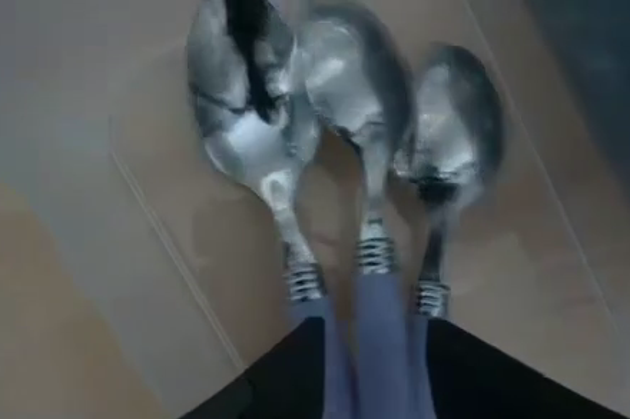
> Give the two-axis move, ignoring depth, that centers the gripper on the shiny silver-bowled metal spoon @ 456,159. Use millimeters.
22 millimetres to the right, then 38 millimetres up
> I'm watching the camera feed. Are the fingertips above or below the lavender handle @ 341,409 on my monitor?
above
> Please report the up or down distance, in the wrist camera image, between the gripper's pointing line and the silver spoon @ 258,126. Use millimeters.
48 millimetres up
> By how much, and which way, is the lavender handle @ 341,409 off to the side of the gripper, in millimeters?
10 millimetres to the left
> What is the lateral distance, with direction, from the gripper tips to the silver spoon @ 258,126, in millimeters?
30 millimetres to the left
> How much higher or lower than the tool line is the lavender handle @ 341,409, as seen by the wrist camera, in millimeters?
24 millimetres down
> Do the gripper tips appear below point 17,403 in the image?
no
